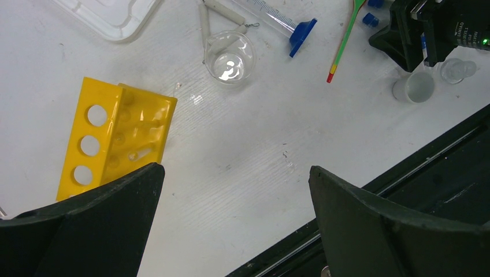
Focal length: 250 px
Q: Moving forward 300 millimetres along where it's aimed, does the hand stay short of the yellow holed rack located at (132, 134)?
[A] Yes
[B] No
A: B
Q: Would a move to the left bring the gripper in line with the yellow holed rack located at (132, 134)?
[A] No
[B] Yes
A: B
